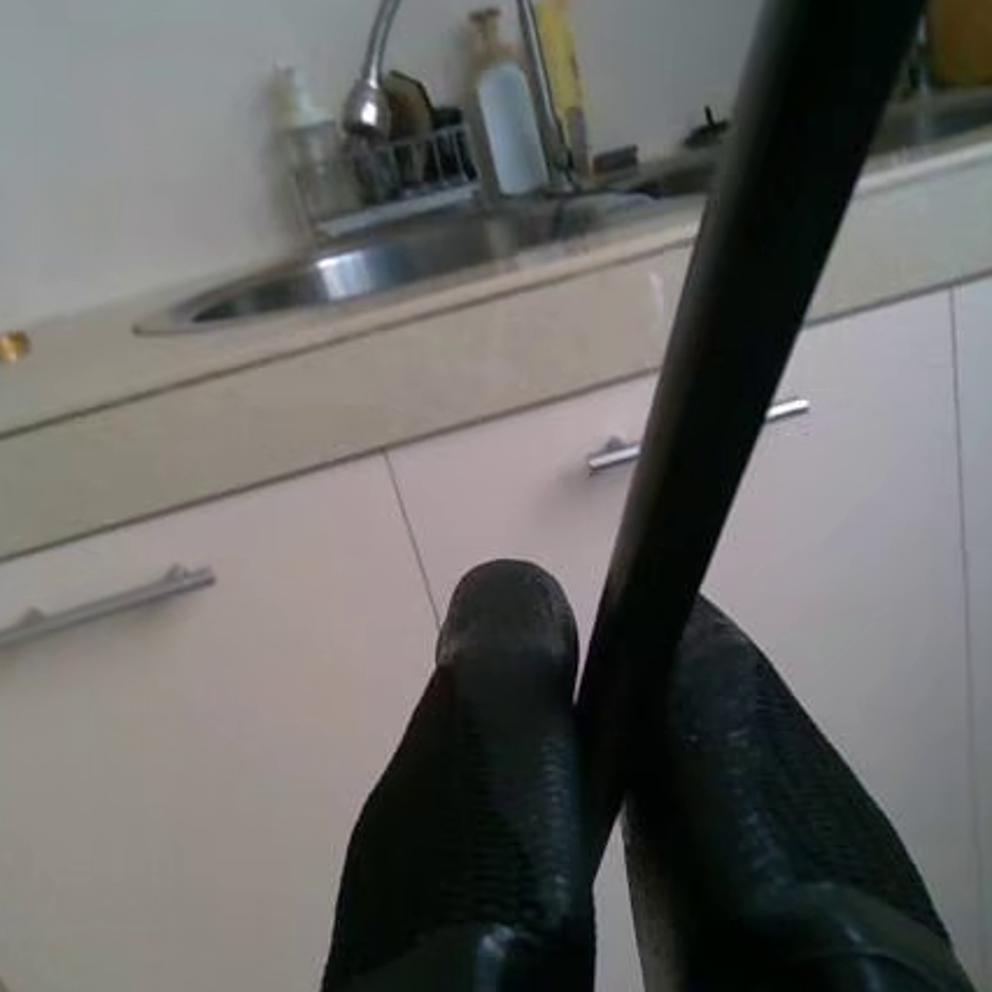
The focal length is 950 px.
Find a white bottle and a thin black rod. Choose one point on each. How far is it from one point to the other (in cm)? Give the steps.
White bottle: at (501, 103), depth ≈ 96.6 cm
Thin black rod: at (837, 22), depth ≈ 5.1 cm
Difference across the image ≈ 39.5 cm
Depth difference = 96.6 - 5.1 = 91.5 cm
Total distance = √(difference across the image² + depth difference²) = √(39.5² + 91.5²) = 99.7 cm
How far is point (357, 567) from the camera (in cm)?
60.0
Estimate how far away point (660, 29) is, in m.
1.024
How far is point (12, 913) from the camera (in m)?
0.651
